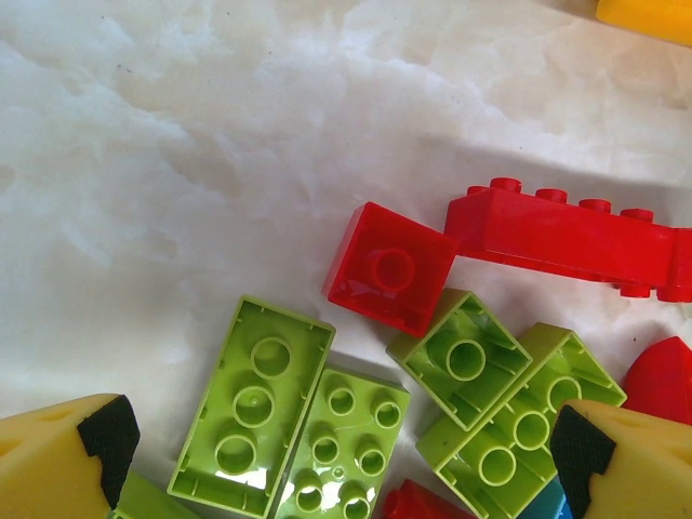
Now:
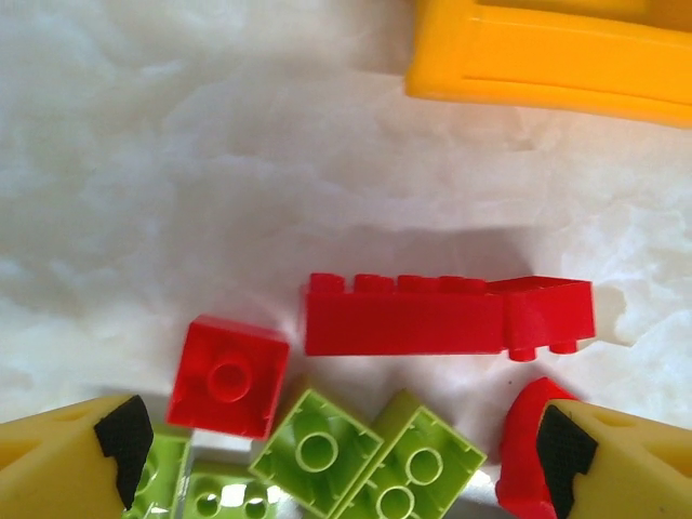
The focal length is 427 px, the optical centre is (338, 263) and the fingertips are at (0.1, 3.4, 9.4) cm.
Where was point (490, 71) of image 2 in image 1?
out of view
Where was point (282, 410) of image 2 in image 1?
[439, 310]
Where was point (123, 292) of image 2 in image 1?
[281, 175]
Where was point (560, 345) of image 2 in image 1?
out of view
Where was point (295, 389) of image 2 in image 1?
[454, 291]
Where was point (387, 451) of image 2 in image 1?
[535, 371]
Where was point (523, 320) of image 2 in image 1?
[689, 256]
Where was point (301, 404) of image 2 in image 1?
[460, 306]
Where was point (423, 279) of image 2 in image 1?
[600, 201]
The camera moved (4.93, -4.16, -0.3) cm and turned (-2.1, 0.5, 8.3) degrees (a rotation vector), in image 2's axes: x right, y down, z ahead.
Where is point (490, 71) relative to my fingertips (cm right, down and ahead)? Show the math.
Same point in image 1: out of view, so can't triangulate
Estimated depth ≈ 13.1 cm
Right of the camera = (x - centre x) · depth / focal length = (490 - 338) · 13.1 / 427 = 4.7 cm
Down from the camera = (y - centre y) · depth / focal length = (71 - 263) · 13.1 / 427 = -5.9 cm
From the fingertips = (right, down, depth) - fingertips = (4.7, -5.9, 13.1) - (0.1, 3.4, 9.4) = (4.6, -9.3, 3.7) cm
Is that point where the fingertips would close? no
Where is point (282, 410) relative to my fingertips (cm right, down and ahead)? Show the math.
Same point in image 1: (439, 310)
Lens distortion: small
Corrected for the turn = (439, 310) rotated by (2.1, -0.5, -8.3) degrees = (439, 279)
Disparity in x = 439 - 282 = 157 px
Pixels from centre = 439 - 338 = 101 px
Depth = (focal length · move right - pixels from centre · move ahead) / disparity = (427 · 4.93 - 101 · (-0.3)) / 157 = (2105.11 - (-30.3)) / 157 = 2135.41 / 157 = 13.6 cm
Right of the camera = (x - centre x) · depth / focal length = (282 - 338) · 13.6 / 427 = -1.8 cm
Down from the camera = (y - centre y) · depth / focal length = (410 - 263) · 13.6 / 427 = 4.7 cm
From the fingertips = (right, down, depth) - fingertips = (-1.8, 4.7, 13.6) - (0.1, 3.4, 9.4) = (-1.9, 1.3, 4.2) cm
Is that point where the fingertips would close? no
